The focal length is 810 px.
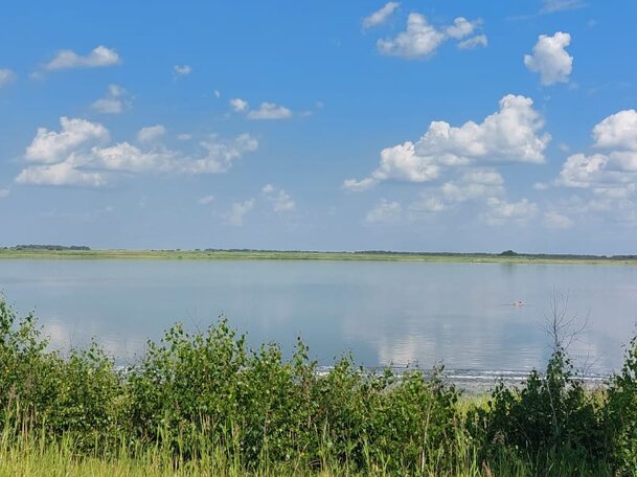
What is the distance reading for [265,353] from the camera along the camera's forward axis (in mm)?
9467

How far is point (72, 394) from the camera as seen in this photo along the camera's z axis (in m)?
9.26

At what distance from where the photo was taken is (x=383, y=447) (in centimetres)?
830

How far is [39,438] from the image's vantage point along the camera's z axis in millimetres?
8933

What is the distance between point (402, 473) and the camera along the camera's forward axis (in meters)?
7.77

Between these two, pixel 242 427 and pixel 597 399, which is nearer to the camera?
pixel 242 427

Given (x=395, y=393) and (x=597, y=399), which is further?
(x=597, y=399)

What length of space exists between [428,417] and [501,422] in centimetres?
168

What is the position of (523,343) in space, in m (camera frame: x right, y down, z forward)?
(9.22, 4.76, 36.23)

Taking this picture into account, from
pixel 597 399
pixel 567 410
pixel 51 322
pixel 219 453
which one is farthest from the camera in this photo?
pixel 51 322

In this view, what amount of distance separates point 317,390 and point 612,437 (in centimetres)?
322

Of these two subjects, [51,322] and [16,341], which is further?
[51,322]

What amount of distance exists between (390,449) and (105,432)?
3.16m

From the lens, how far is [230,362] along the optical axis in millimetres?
9303

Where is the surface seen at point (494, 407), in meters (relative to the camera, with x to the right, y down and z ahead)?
(2.07, 2.00, 9.49)

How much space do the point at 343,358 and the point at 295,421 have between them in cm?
142

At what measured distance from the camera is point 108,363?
387 inches

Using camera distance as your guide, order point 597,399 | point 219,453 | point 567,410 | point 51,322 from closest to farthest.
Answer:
point 219,453 → point 567,410 → point 597,399 → point 51,322

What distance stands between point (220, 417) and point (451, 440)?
247 centimetres

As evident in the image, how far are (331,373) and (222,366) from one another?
4.06ft

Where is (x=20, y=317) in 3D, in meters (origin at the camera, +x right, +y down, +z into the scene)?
(-14.27, 3.83, 39.18)

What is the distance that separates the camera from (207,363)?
9.16 meters

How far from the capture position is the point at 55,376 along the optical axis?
939cm
